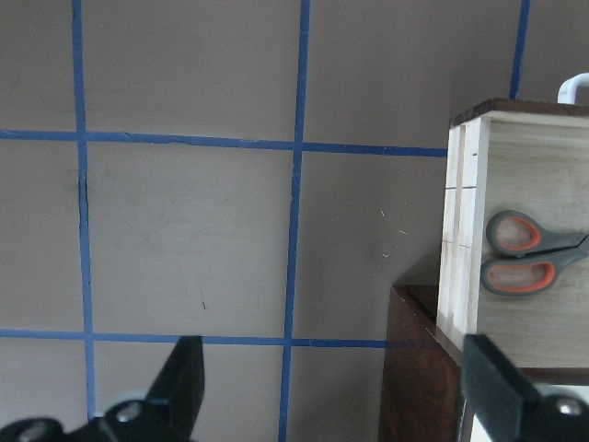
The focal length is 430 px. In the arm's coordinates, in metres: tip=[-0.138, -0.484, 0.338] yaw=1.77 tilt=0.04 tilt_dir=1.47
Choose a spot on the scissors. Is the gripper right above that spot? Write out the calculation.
Scissors: pixel (540, 253)
Spot straight below the gripper: (297, 237)
Gap right in the picture ≈ 0.220 m
Gap up in the picture ≈ -0.001 m
Picture right, in the arm's axes = (cos(yaw), sin(yaw)) = (cos(1.77), sin(1.77)) = (-0.198, 0.980)
Picture up, in the arm's axes = (-sin(yaw), cos(yaw)) = (-0.980, -0.198)
Move = gap right × picture right + gap up × picture up = 0.220 × (-0.198, 0.980) + (-0.001) × (-0.980, -0.198) = (-0.043, 0.216) m
Target = tip + move = (-0.138, -0.484) + (-0.043, 0.216) = (-0.181, -0.268) m
Distance to move = √((-0.043)² + 0.216²) = 0.220 m
Lined up (within 0.02 m)? 0.220 ≥ 0.02, so no
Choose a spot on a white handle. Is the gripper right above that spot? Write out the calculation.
White handle: pixel (567, 92)
Spot straight below the gripper: (297, 237)
Gap right in the picture ≈ 0.286 m
Gap up in the picture ≈ 0.158 m
Picture right, in the arm's axes = (cos(yaw), sin(yaw)) = (cos(1.77), sin(1.77)) = (-0.198, 0.980)
Picture up, in the arm's axes = (-sin(yaw), cos(yaw)) = (-0.980, -0.198)
Move = gap right × picture right + gap up × picture up = 0.286 × (-0.198, 0.980) + 0.158 × (-0.980, -0.198) = (-0.211, 0.249) m
Target = tip + move = (-0.138, -0.484) + (-0.211, 0.249) = (-0.349, -0.235) m
Distance to move = √((-0.211)² + 0.249²) = 0.326 m
Lined up (within 0.02 m)? 0.326 ≥ 0.02, so no
